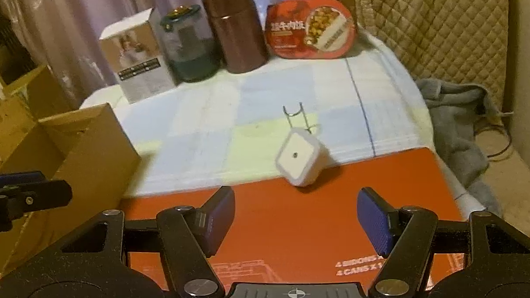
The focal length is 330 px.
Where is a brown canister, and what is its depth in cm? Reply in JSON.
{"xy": [230, 7], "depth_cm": 64.4}
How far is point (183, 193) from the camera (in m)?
0.458
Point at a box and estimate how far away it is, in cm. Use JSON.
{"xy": [130, 42], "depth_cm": 64.8}
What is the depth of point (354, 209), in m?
0.374
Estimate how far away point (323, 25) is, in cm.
65.1
